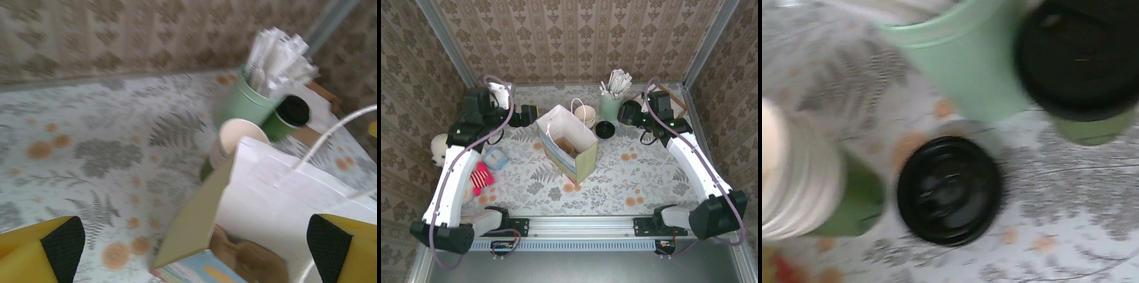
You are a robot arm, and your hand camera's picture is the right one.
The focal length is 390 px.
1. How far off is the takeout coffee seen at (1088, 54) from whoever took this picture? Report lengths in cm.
Estimated at 21.3 cm.
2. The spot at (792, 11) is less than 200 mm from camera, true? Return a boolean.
false
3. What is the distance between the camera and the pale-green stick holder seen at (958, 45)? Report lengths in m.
About 0.237 m.
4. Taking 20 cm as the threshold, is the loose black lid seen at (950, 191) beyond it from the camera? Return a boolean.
true
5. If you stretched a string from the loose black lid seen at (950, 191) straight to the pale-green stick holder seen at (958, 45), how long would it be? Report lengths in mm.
That's roughly 136 mm.
